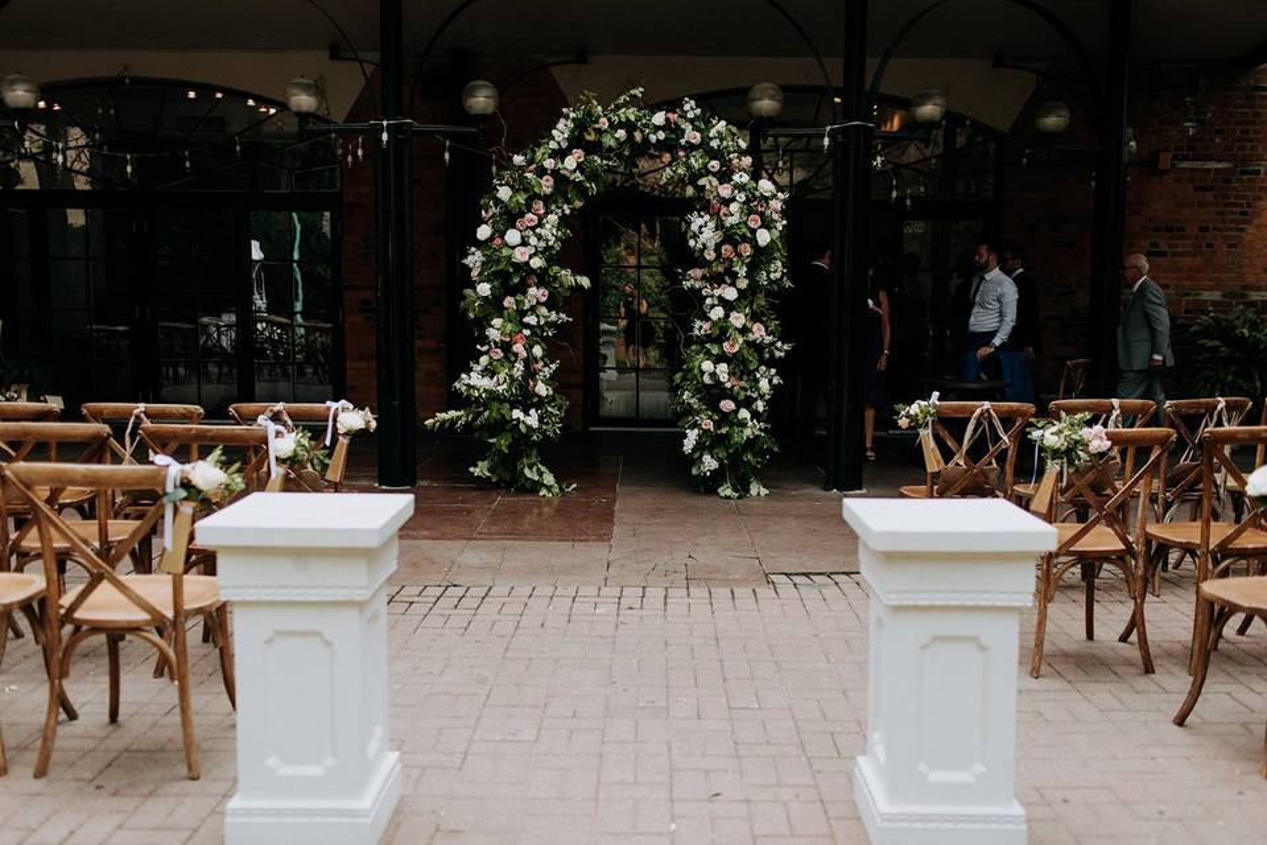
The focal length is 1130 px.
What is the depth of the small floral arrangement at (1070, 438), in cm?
455.5
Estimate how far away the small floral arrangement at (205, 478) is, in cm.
342.8
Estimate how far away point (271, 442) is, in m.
4.54
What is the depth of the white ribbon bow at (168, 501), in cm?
349.3
